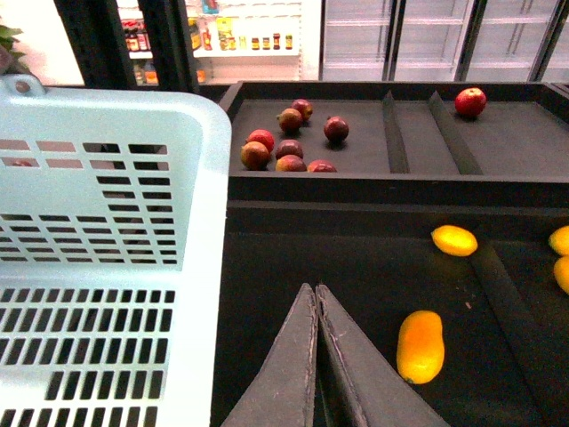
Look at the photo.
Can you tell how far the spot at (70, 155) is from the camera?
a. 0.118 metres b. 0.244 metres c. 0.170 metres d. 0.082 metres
b. 0.244 metres
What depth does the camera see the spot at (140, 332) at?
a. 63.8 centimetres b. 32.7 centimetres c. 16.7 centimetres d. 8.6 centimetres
b. 32.7 centimetres
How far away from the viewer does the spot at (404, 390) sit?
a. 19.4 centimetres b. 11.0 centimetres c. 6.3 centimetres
c. 6.3 centimetres
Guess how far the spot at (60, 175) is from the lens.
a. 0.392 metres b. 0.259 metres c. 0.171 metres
b. 0.259 metres
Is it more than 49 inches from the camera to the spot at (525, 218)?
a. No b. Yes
a. No
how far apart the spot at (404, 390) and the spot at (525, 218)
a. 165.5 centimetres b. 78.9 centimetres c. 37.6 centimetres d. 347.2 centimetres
b. 78.9 centimetres
